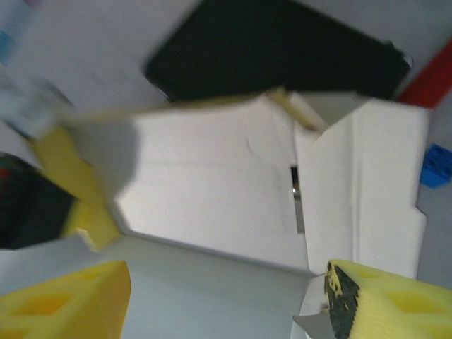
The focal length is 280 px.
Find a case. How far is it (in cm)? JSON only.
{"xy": [282, 49], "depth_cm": 34.7}
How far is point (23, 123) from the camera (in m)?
0.195
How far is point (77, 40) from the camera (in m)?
0.549
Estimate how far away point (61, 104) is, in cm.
21.2
